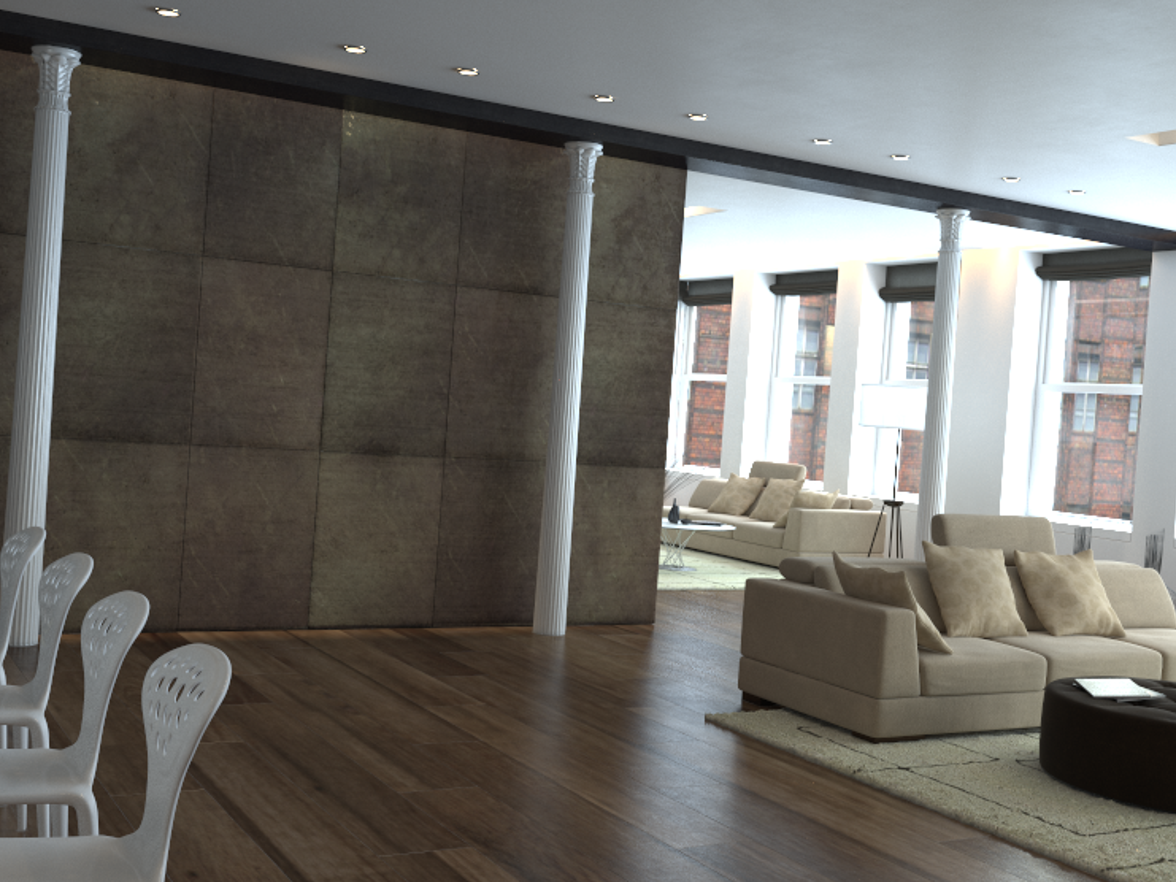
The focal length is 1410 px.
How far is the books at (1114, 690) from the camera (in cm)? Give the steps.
Edge pixels: (1074, 679), (1165, 699)
Real size ≈ 37.3 cm
Size in pixels = √((1165 − 1074)² + (699 − 679)²) = 93 px
Distance = focal length × real size / size in pixels = 1410 × 37.3 / 93 = 565.5 cm
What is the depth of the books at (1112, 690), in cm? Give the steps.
Edge pixels: (1086, 692), (1159, 692)
Real size ≈ 29.3 cm
Size in pixels = 1159 − 1086 = 73 px
Distance = focal length × real size / size in pixels = 1410 × 29.3 / 73 = 565.9 cm
